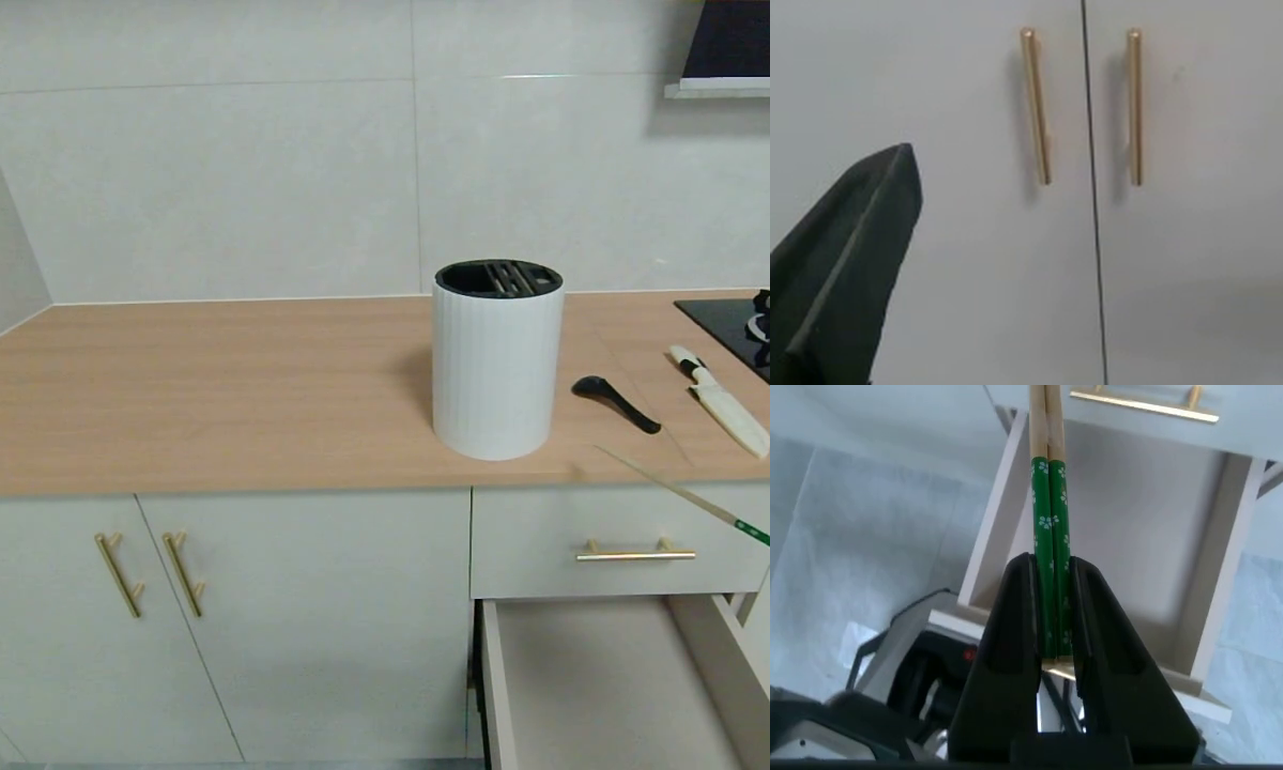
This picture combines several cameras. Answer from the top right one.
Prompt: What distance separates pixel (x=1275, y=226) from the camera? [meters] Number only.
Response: 0.644

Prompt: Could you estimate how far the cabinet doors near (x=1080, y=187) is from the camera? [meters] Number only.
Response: 0.645

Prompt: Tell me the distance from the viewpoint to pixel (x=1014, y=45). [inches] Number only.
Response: 22.0

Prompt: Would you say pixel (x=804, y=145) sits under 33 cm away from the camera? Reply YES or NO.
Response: NO

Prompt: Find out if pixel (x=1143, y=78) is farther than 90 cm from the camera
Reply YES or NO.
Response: NO

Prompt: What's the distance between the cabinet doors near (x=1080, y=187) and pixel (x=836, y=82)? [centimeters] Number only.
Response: 23.1

